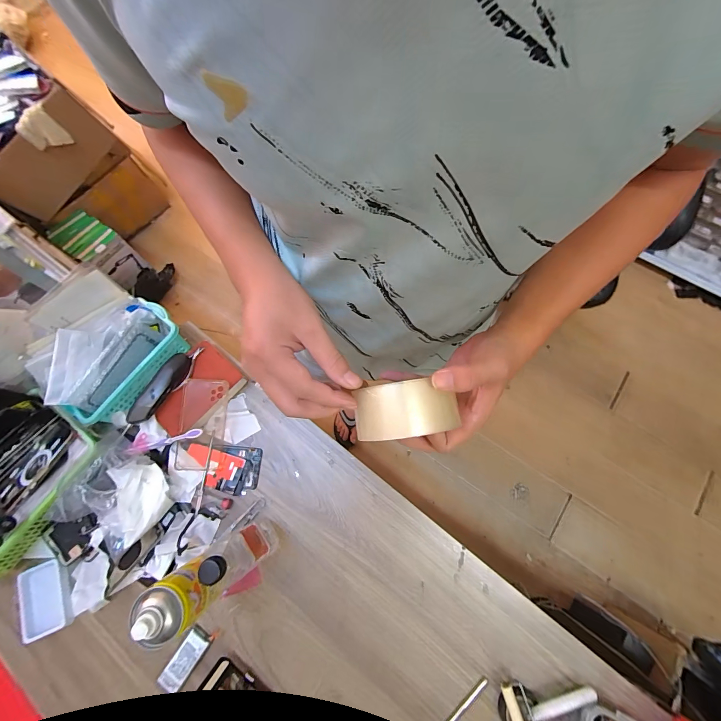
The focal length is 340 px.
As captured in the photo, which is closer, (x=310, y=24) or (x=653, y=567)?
(x=310, y=24)

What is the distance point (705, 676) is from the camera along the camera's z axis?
0.822 metres

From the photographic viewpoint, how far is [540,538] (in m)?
1.221

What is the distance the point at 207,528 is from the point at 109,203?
5.085 ft

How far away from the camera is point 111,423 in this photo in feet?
2.106

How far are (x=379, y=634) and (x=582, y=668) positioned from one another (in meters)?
0.306

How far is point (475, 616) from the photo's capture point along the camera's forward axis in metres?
0.548

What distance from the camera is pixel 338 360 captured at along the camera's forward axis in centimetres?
30.6

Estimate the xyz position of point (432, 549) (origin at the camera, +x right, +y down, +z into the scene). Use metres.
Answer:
(0.122, 0.318, 0.579)

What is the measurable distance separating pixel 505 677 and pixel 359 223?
0.678 m

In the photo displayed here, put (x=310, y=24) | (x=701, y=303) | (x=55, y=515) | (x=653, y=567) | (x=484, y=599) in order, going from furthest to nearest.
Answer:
(x=701, y=303), (x=653, y=567), (x=484, y=599), (x=55, y=515), (x=310, y=24)

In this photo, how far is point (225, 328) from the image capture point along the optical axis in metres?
1.484

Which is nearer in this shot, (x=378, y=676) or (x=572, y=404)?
(x=378, y=676)

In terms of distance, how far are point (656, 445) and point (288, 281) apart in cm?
157.7

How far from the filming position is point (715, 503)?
3.989ft

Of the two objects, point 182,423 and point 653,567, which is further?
point 653,567

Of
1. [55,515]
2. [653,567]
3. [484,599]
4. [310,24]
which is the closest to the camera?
[310,24]

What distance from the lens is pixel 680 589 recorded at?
115.2cm

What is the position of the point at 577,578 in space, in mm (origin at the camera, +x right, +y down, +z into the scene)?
(745, 746, 1170)

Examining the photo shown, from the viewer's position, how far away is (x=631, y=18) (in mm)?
130

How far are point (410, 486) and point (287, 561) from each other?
0.783m

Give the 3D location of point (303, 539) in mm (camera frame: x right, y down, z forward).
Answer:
(-98, 307, 588)

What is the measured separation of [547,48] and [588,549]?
151.8 centimetres
